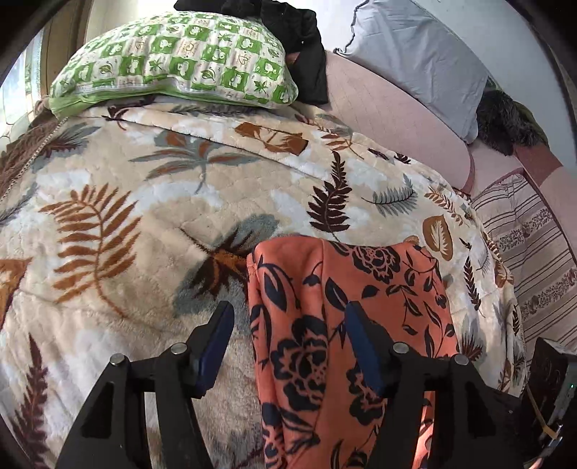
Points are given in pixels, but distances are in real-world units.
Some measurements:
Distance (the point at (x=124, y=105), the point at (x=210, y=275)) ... 36.0cm.
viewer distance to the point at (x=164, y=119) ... 26.4cm.
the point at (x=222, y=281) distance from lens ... 18.2cm.
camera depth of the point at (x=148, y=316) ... 13.3cm.
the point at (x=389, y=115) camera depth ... 46.6cm.
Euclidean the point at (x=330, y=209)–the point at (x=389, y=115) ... 40.2cm.
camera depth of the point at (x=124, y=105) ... 24.9cm.
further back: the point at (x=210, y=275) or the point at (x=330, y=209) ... The point at (x=330, y=209).
